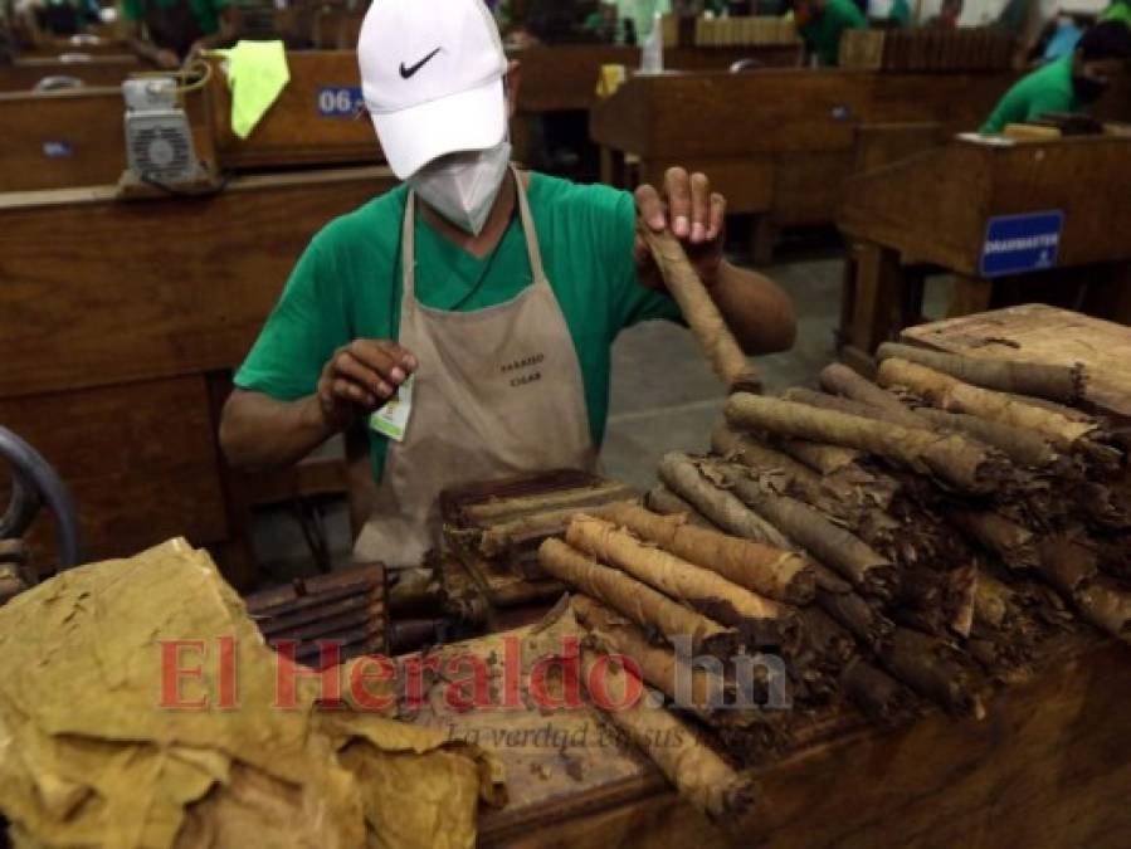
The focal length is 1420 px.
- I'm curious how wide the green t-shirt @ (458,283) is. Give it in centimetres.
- Something like 46.5 cm.
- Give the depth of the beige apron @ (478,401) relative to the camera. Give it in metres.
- Its depth is about 1.791 m.
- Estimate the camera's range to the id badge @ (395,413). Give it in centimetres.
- Estimated at 176.2 cm.
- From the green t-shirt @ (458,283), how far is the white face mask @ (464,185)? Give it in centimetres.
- Close to 14.3 cm.
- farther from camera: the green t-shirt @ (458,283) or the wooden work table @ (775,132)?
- The wooden work table lies farther out.
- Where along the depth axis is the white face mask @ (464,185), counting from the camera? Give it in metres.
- 1.688 m from the camera.
